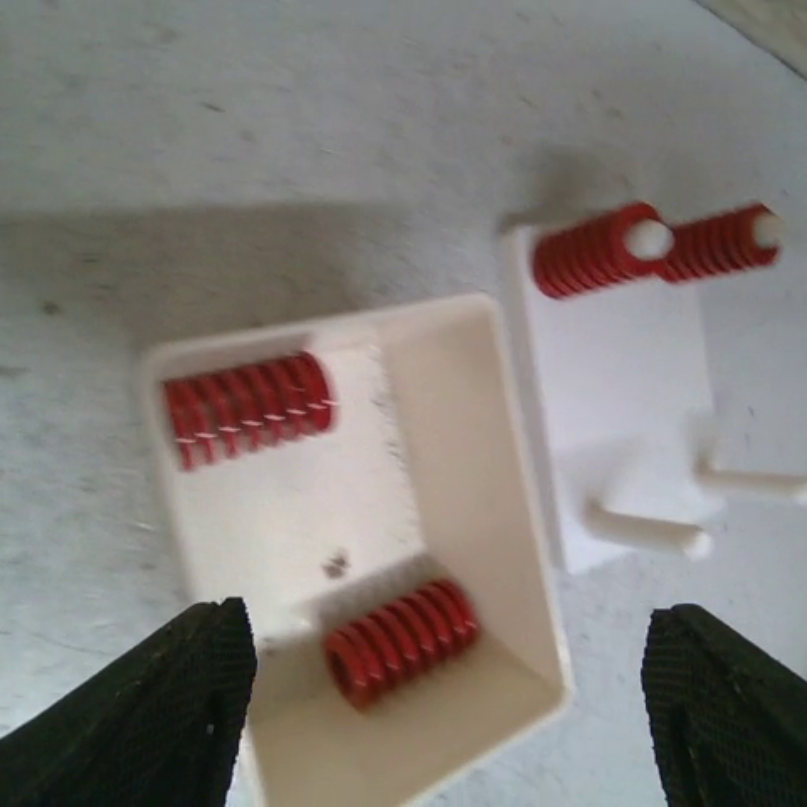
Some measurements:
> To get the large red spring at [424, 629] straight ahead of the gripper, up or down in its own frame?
Go down.
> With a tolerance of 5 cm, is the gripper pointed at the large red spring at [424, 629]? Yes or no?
No.
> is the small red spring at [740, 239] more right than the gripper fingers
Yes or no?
Yes.
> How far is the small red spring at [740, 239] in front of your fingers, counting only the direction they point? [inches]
The small red spring at [740, 239]: 9.0 in.
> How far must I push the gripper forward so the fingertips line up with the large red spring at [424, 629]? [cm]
Roughly 11.0 cm.
